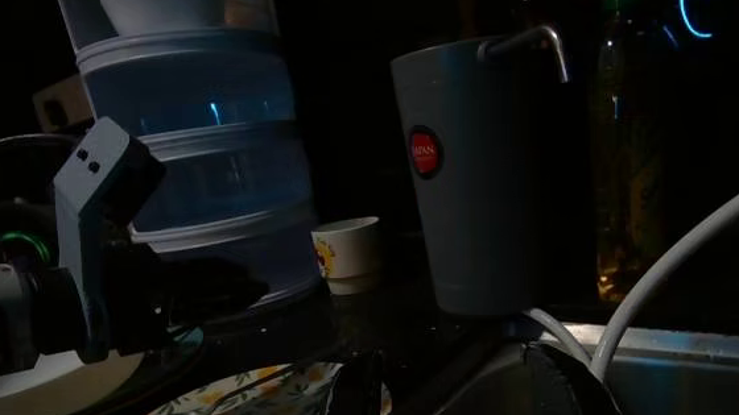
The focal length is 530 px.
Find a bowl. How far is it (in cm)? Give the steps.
Position in the image: (145, 7)
Endpoints: (106, 12), (224, 0)
Span in pixels = √((224 - 106)² + (12 - 0)²) = 119 px
True span ≈ 12.3 cm
Distance = focal length · true span / span in pixels = 530 · 12.3 / 119 = 54.8 cm
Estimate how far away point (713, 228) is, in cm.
29.5
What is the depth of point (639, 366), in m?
0.41
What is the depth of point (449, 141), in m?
0.44
